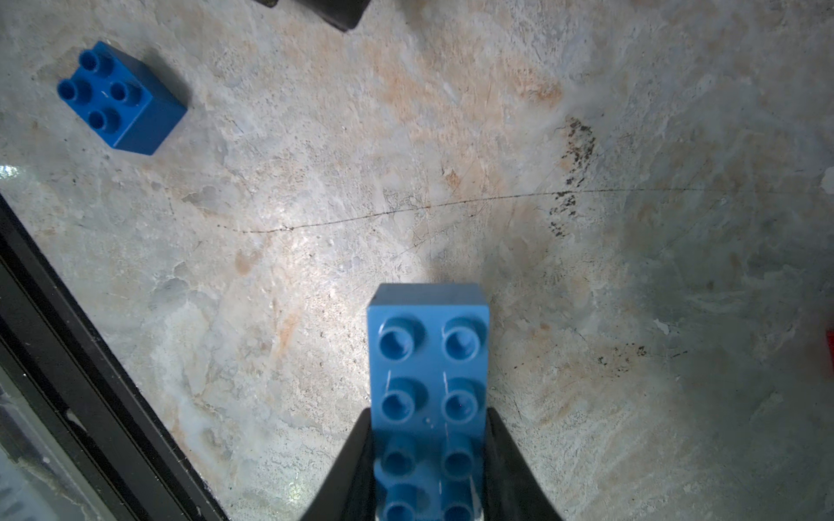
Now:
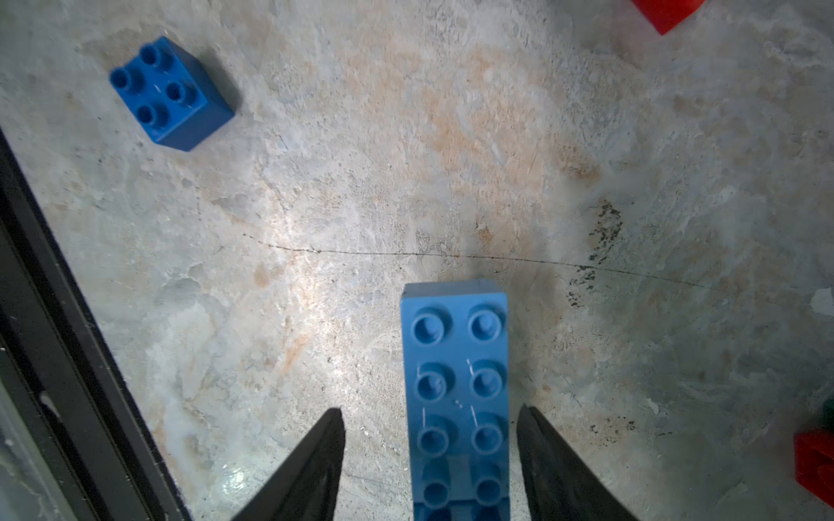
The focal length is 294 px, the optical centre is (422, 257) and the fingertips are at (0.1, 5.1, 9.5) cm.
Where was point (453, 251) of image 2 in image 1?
[424, 202]
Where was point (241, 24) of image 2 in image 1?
[176, 18]
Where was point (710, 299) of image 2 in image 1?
[705, 201]
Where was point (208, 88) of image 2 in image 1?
[154, 86]
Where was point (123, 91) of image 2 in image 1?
[72, 102]
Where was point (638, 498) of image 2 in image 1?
[662, 426]
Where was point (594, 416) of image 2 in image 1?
[600, 347]
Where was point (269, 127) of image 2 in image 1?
[222, 115]
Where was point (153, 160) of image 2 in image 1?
[122, 170]
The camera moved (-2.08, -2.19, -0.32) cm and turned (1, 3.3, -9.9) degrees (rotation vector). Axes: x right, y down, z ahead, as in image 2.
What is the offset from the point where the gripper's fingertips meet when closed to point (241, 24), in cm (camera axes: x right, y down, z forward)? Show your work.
In image 1: (176, 18)
Lens distortion: small
Without the rotation = (176, 18) rotated by (-1, -3.3, 9.9) degrees = (197, -26)
Parallax in y = -26 − 24 = -50 px
Pixels from centre = -26 − 257 = -283 px
Depth = (focal length × move down − pixels from centre × move ahead) ÷ parallax = (294 × (-2.19) − (-283) × (-0.32)) ÷ (-50) = (-643.86 − 90.56) ÷ (-50) = -734.42 ÷ (-50) = 14.7 cm
Right of the camera ≈ -9.1 cm
Down from the camera ≈ -10.9 cm
From the fingertips = (right, down, depth) − fingertips = (-9.1, -10.9, 14.7) − (0.1, 5.1, 9.5) = (-9.2, -16.0, 5.2) cm
Between the fingers? no
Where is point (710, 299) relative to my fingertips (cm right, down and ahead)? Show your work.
In image 1: (705, 201)
Lens distortion: small, but non-square pixels can throw off triangulation
Depth by eye ≈ 16.9 cm
Right of the camera ≈ 16.6 cm
Down from the camera ≈ 2.2 cm
From the fingertips = (right, down, depth) − fingertips = (16.6, 2.2, 16.9) − (0.1, 5.1, 9.5) = (16.5, -2.9, 7.4) cm
Between the fingers? no
